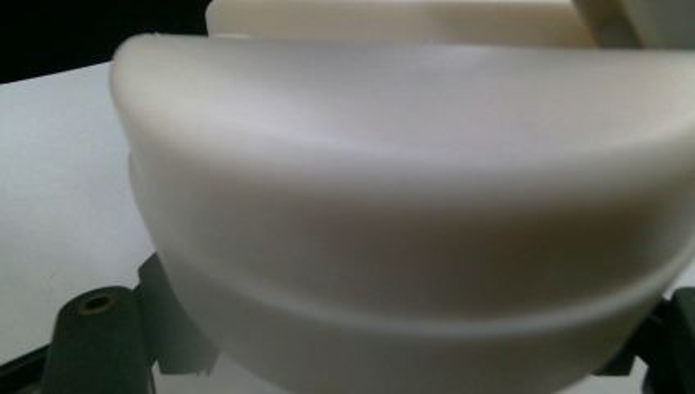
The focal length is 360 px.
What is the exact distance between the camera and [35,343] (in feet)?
0.447

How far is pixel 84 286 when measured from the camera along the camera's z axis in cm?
15.6

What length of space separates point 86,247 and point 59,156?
0.319 feet

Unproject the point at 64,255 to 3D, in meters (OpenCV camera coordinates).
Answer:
(-0.135, 0.028, 0.169)

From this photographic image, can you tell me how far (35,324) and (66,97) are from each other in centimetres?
23.4

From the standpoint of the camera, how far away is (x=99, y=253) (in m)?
0.170

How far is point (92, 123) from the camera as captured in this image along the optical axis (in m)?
0.264

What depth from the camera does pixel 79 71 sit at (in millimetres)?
346

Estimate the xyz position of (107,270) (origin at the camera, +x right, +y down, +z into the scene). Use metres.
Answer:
(-0.111, 0.034, 0.163)

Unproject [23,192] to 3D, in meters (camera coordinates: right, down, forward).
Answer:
(-0.186, -0.002, 0.203)

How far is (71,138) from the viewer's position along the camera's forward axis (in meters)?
0.247

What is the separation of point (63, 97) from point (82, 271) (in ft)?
0.704

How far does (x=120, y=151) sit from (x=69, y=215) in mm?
63

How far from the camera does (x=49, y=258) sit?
0.167 meters

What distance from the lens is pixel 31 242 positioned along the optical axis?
0.574 feet

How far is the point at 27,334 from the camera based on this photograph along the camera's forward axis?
0.457 ft
